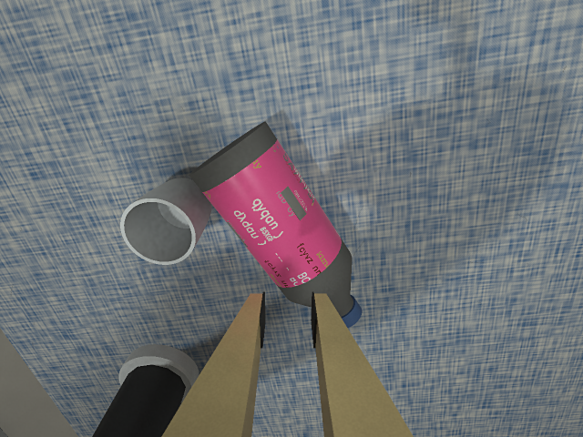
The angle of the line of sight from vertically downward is 25°.
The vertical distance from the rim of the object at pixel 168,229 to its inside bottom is 2.1 inches.
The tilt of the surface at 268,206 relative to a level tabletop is 16°.
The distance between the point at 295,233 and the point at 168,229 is 5.1 inches.
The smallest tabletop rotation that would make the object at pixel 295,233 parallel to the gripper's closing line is 57°.
